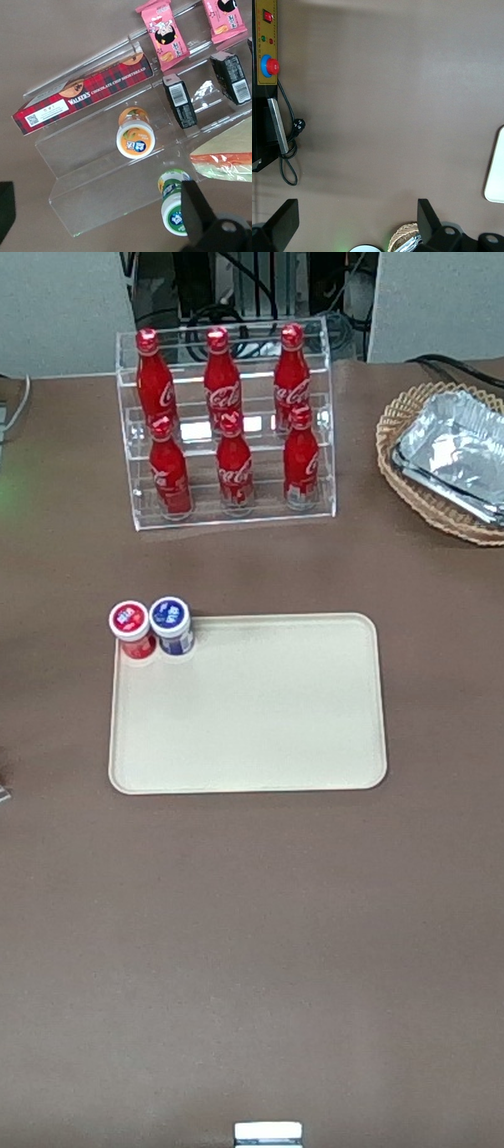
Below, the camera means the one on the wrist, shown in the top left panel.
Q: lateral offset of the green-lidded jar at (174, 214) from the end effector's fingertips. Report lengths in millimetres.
Right by 80 mm

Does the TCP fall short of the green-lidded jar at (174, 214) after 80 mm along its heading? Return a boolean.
True

